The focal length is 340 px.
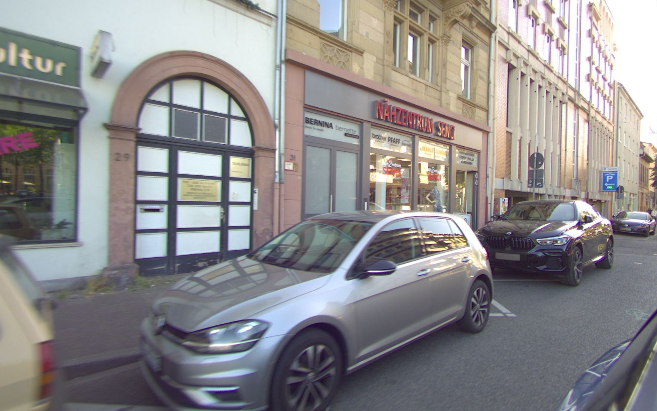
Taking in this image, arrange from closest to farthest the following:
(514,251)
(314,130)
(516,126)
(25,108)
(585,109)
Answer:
(25,108), (514,251), (314,130), (516,126), (585,109)

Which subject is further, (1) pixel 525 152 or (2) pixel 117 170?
(1) pixel 525 152

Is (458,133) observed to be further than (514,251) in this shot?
Yes

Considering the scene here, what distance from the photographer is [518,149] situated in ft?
54.2

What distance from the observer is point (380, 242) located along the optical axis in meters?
5.10

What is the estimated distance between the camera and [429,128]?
440 inches

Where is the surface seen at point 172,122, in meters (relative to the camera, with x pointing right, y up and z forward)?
(-2.79, 1.39, 6.23)

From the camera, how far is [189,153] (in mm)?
6473

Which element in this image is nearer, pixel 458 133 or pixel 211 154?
pixel 211 154

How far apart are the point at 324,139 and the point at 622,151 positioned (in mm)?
40392

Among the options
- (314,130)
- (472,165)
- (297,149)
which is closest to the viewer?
(297,149)

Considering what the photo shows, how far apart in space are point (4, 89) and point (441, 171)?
39.3 ft

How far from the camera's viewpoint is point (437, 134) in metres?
11.6

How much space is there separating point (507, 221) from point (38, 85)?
849 centimetres

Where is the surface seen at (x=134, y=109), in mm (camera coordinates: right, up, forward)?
(-3131, 1468, 5610)

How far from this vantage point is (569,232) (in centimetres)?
653

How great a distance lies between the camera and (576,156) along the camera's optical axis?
77.0 ft

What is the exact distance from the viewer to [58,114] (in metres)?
4.99

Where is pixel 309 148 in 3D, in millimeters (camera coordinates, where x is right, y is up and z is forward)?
(-337, 1217, 8112)

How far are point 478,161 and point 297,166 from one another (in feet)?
31.0

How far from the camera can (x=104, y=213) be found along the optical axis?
17.7 ft

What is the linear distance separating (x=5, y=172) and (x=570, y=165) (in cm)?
2832

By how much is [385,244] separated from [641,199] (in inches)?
2216
